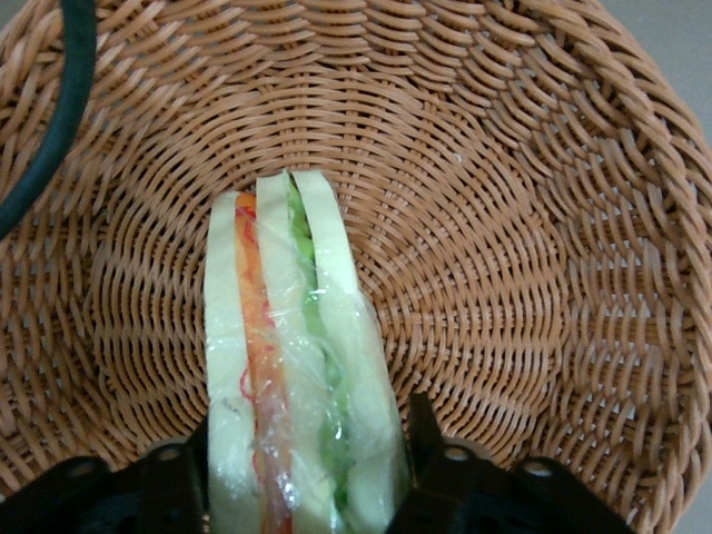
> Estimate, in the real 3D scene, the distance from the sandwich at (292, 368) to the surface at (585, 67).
134 millimeters.
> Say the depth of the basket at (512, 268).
187 millimeters.
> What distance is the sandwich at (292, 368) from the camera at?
123 millimeters.
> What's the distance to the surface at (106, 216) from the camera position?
190 millimeters.
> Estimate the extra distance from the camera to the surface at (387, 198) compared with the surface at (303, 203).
28 millimeters.
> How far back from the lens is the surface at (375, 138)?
181 millimeters.
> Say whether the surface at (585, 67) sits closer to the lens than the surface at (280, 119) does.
Yes.
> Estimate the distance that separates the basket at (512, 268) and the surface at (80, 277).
191 millimeters.
